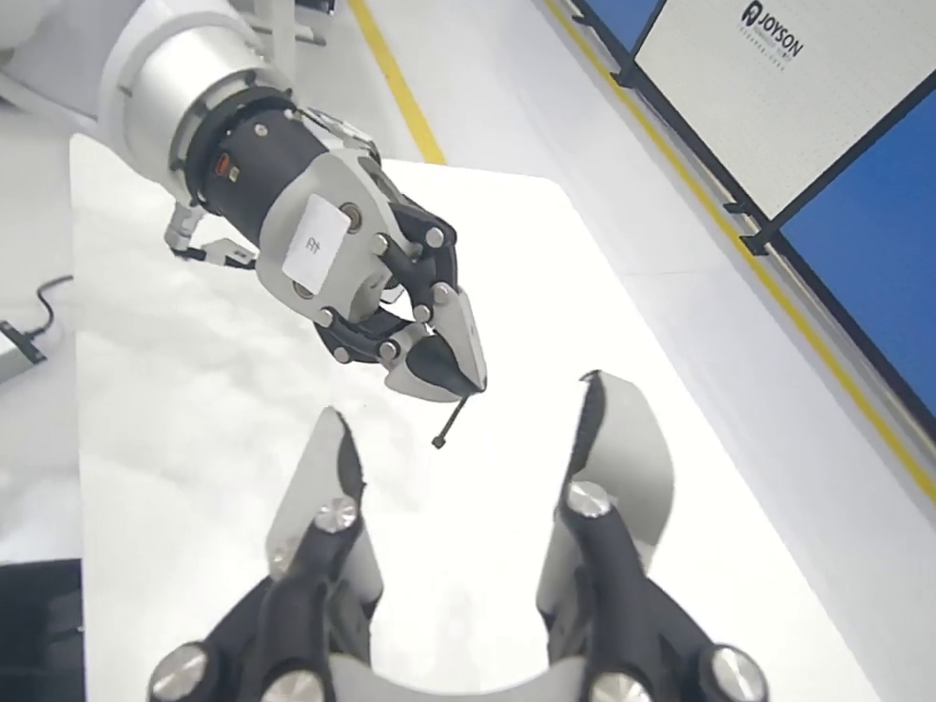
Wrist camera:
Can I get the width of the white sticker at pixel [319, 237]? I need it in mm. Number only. 21
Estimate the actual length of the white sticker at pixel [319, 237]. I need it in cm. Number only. 3.7
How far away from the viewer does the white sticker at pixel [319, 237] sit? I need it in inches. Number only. 7.2
